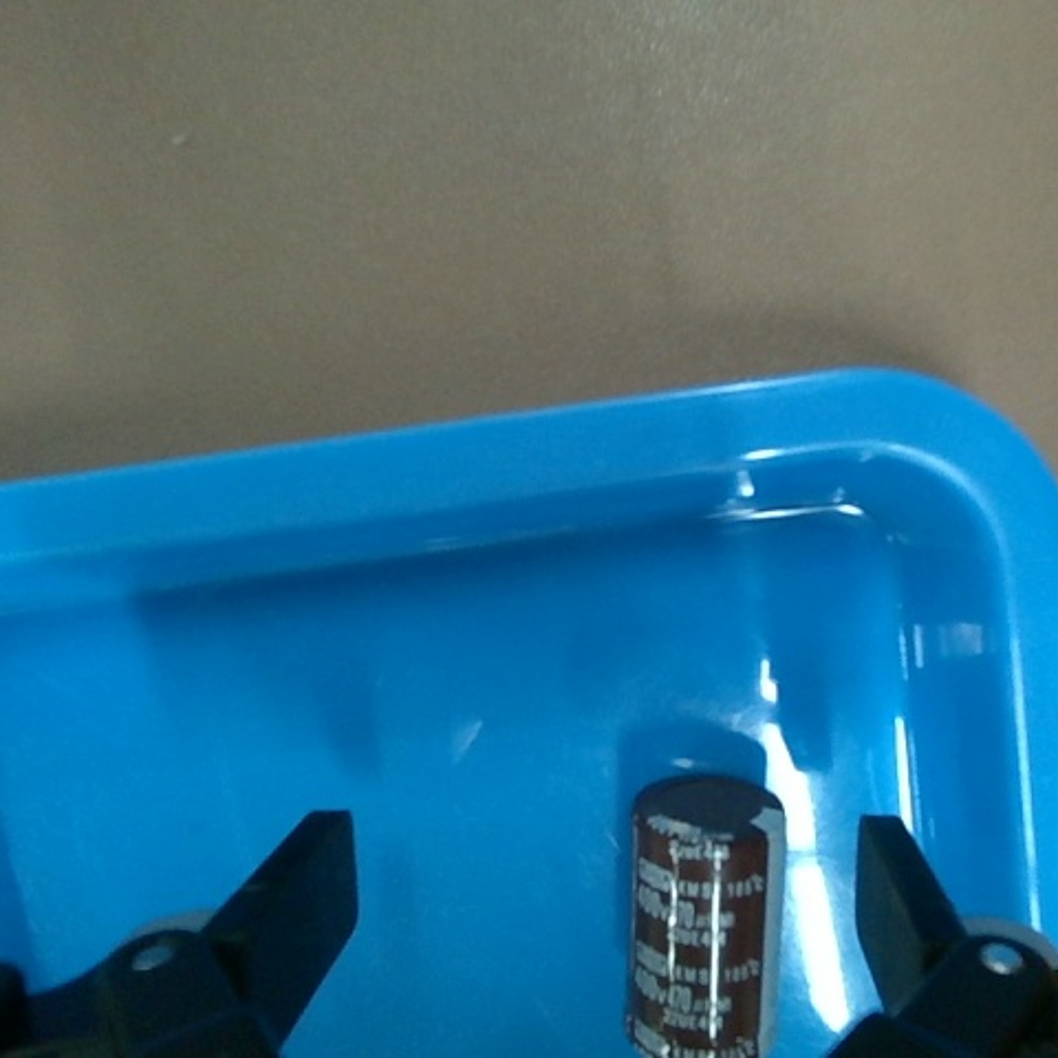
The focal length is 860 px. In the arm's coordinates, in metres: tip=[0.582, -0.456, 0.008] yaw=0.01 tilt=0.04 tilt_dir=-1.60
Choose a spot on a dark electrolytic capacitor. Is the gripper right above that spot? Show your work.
Dark electrolytic capacitor: at (708, 832)
Spot straight below the gripper: (610, 829)
Offset right in the picture ≈ 0.019 m
Offset up in the picture ≈ 0.012 m
Picture right, in the arm's axes = (cos(yaw), sin(yaw)) = (cos(0.01), sin(0.01)) = (1.000, 0.010)
Picture up, in the arm's axes = (-sin(yaw), cos(yaw)) = (-0.010, 1.000)
Move = offset right * picture right + offset up * picture up = 0.019 * (1.000, 0.010) + 0.012 * (-0.010, 1.000) = (0.019, 0.012) m
Goal = tip + move = (0.582, -0.456) + (0.019, 0.012) = (0.601, -0.444) m
Distance to move = sqrt(0.019^2 + 0.012^2) = 0.022 m
Lined up (within 0.02 m)? 0.022 >= 0.02, so no
